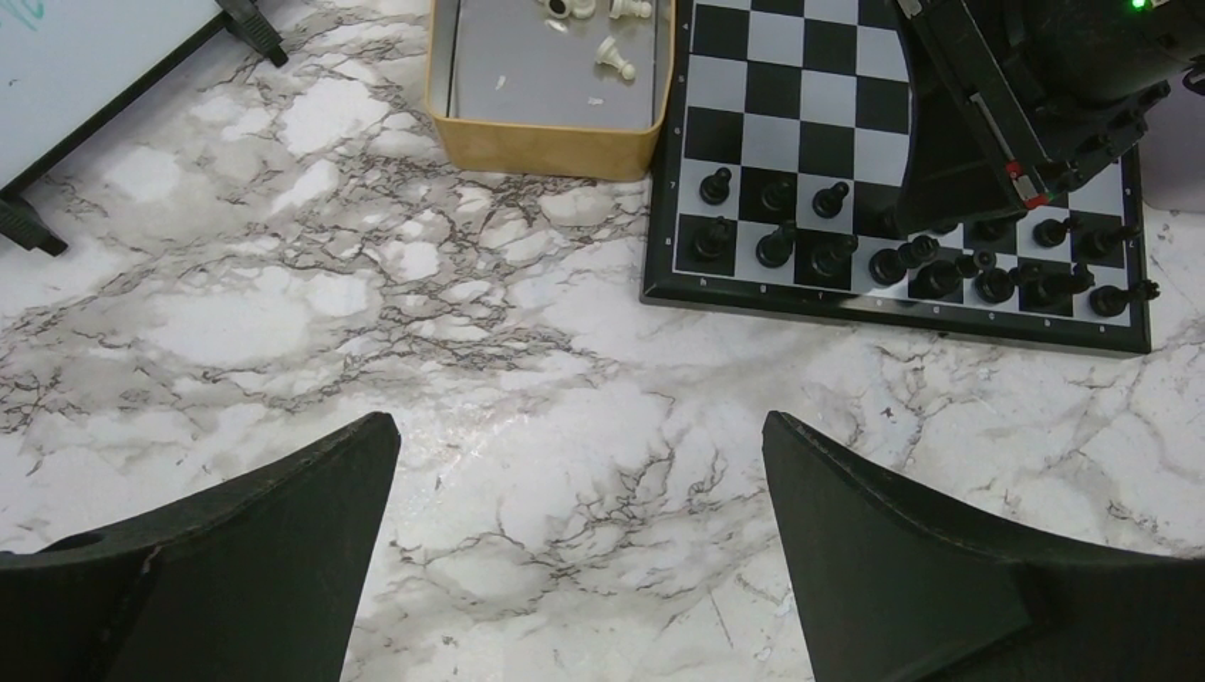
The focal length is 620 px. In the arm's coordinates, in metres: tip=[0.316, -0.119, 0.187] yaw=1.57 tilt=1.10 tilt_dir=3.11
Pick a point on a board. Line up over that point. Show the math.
Board: at (789, 95)
Spot straight below the gripper: (570, 459)
Offset right in the image ≈ 0.120 m
Offset up in the image ≈ 0.198 m
Image right, in the arm's axes = (cos(yaw), sin(yaw)) = (cos(1.57), sin(1.57)) = (0.001, 1.000)
Image up, in the arm's axes = (-sin(yaw), cos(yaw)) = (-1.000, 0.001)
Move = offset right * image right + offset up * image up = 0.120 * (0.001, 1.000) + 0.198 * (-1.000, 0.001) = (-0.198, 0.120) m
New position = tip + move = (0.316, -0.119) + (-0.198, 0.120) = (0.118, 0.001) m
Length of the move = sqrt((-0.198)^2 + 0.120^2) = 0.232 m
Lined up before the move (within 0.02 m)? 0.232 >= 0.02, so no
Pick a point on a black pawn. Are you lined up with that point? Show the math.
Black pawn: at (714, 188)
Spot straight below the gripper: (570, 459)
Offset right in the image ≈ 0.074 m
Offset up in the image ≈ 0.138 m
Image right, in the arm's axes = (cos(yaw), sin(yaw)) = (cos(1.57), sin(1.57)) = (0.001, 1.000)
Image up, in the arm's axes = (-sin(yaw), cos(yaw)) = (-1.000, 0.001)
Move = offset right * image right + offset up * image up = 0.074 * (0.001, 1.000) + 0.138 * (-1.000, 0.001) = (-0.138, 0.074) m
New position = tip + move = (0.316, -0.119) + (-0.138, 0.074) = (0.178, -0.045) m
Length of the move = sqrt((-0.138)^2 + 0.074^2) = 0.157 m
Lined up (within 0.02 m)? 0.157 >= 0.02, so no
